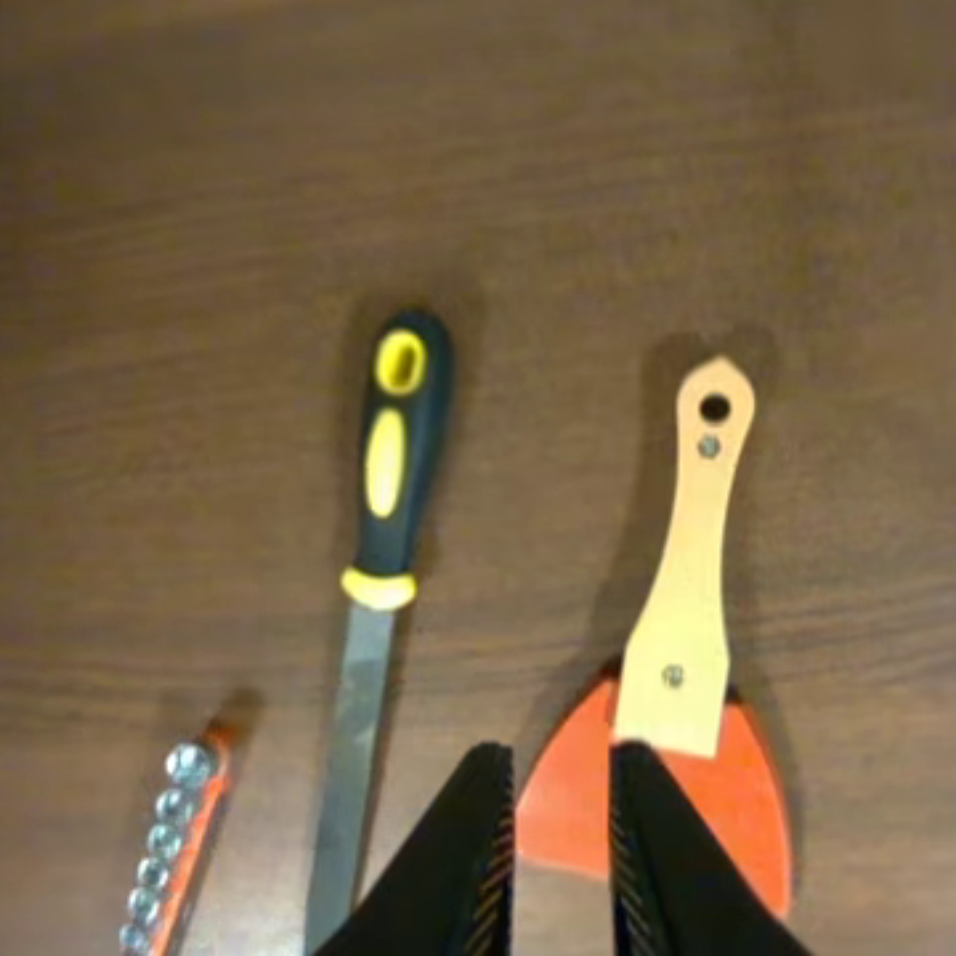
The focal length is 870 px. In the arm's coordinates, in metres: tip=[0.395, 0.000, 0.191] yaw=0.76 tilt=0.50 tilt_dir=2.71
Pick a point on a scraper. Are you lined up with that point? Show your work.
Scraper: pixel (686, 569)
Spot straight below the gripper: (678, 589)
Gap right in the picture ~ 0.002 m
Gap up in the picture ~ 0.006 m
Picture right, in the arm's axes = (cos(yaw), sin(yaw)) = (cos(0.76), sin(0.76)) = (0.725, 0.689)
Picture up, in the arm's axes = (-sin(yaw), cos(yaw)) = (-0.689, 0.725)
Move = gap right * picture right + gap up * picture up = 0.002 * (0.725, 0.689) + 0.006 * (-0.689, 0.725) = (-0.003, 0.006) m
Target = tip + move = (0.395, 0.000) + (-0.003, 0.006) = (0.392, 0.006) m
Length of the move = sqrt((-0.003)**2 + 0.006**2) = 0.007 m
Lined up (within 0.02 m)? 0.007 < 0.02, so yes
